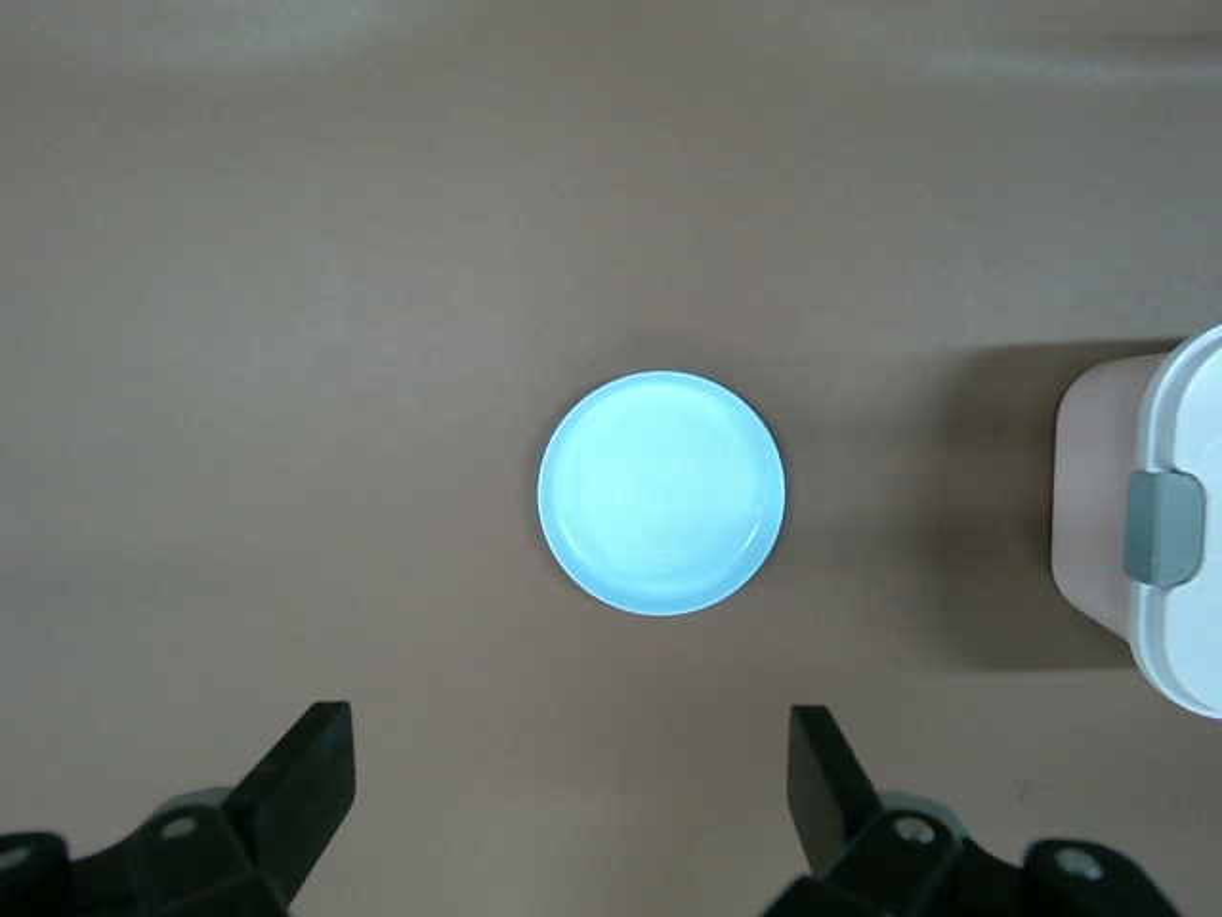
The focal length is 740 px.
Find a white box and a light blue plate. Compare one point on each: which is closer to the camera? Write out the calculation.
White box: at (1186, 432), depth ~ 41.0 cm
Light blue plate: at (659, 493), depth ~ 57.0 cm
Compare the depths: 41.0 < 57.0
Answer: white box
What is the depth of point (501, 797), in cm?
60.9
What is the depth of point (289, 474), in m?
0.580
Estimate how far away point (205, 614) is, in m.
0.594
